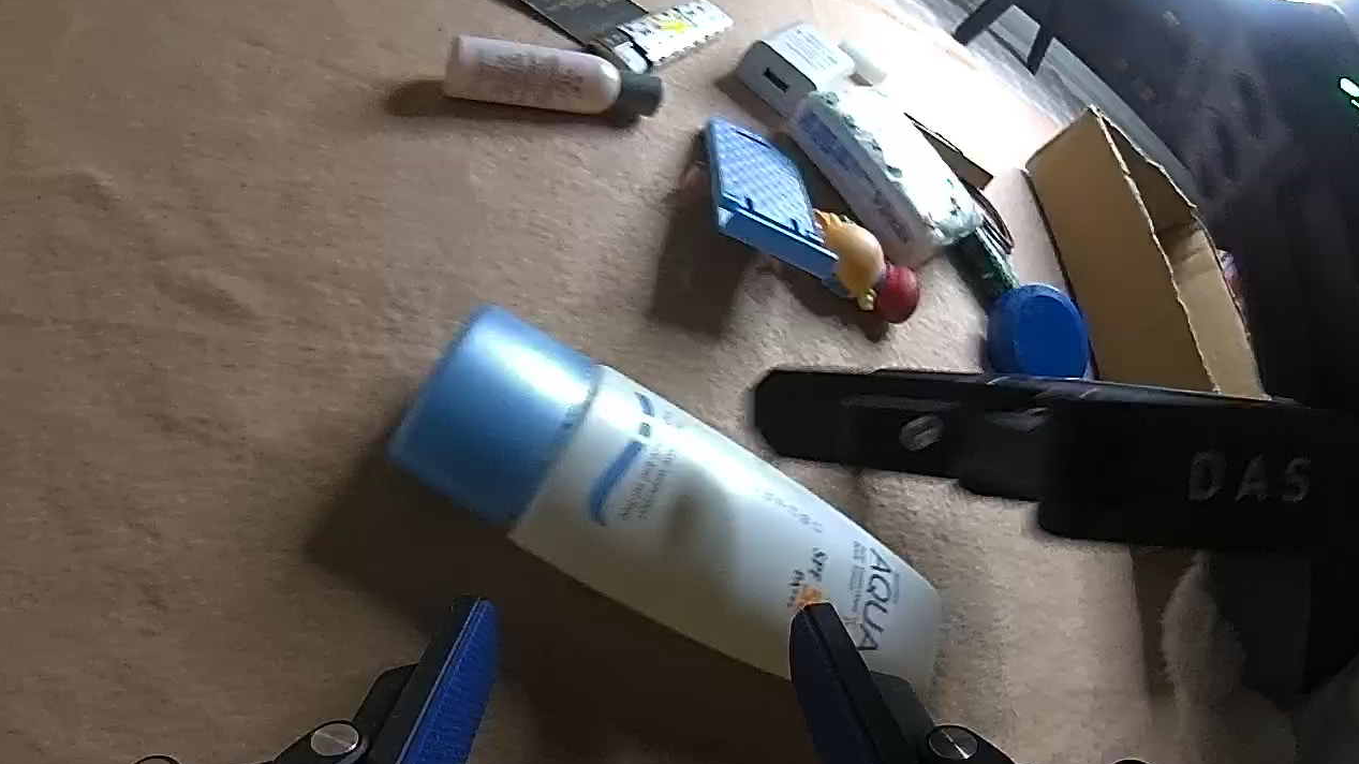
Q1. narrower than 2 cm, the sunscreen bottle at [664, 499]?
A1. No

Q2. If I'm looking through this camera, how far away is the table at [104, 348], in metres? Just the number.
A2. 0.117

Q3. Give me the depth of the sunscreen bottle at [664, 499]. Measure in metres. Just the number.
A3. 0.131

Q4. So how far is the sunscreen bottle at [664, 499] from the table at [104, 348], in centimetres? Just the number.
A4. 13.7

